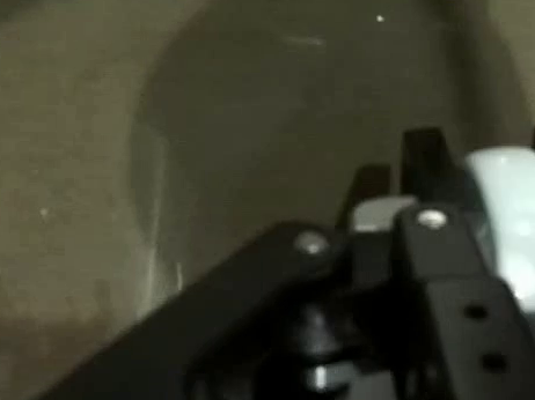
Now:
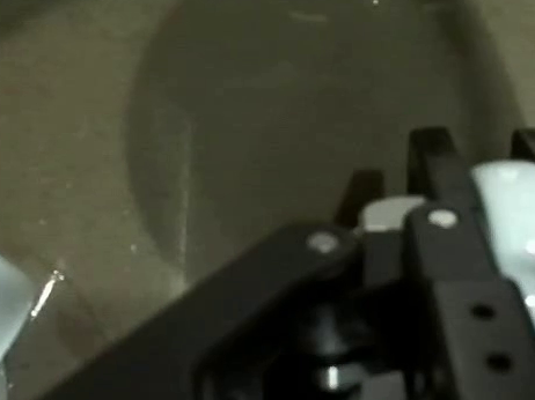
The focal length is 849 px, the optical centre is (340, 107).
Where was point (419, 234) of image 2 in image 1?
on the gripper
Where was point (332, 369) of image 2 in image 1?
on the gripper
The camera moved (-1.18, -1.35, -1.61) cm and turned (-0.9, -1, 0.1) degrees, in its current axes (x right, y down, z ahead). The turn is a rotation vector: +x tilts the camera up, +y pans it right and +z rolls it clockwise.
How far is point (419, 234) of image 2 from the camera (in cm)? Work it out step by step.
Same point in image 1: it moves with the camera, so can't triangulate
Depth ≈ 12.3 cm
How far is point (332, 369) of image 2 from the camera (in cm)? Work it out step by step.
Same point in image 1: it moves with the camera, so can't triangulate
Depth ≈ 12.2 cm
